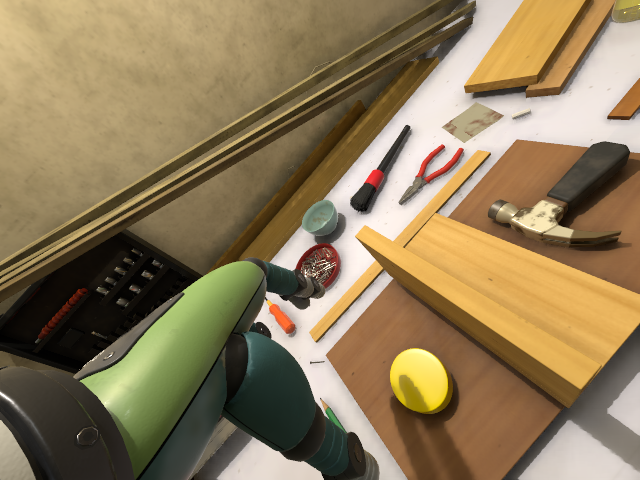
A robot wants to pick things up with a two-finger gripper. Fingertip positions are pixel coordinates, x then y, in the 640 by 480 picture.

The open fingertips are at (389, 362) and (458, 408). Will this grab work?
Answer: Yes

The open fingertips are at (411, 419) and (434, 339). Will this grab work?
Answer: No

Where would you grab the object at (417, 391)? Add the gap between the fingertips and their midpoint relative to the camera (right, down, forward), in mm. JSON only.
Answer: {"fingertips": [[418, 344], [426, 423]], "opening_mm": 74, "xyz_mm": [107, 148, 270]}

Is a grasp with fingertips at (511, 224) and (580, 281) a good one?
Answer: No

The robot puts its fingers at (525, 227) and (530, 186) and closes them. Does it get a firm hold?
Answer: No

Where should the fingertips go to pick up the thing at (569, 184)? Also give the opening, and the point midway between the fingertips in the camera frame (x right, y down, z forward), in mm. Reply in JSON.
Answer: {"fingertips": [[547, 189], [630, 242]], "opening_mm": 90, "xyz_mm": [273, -28, 265]}

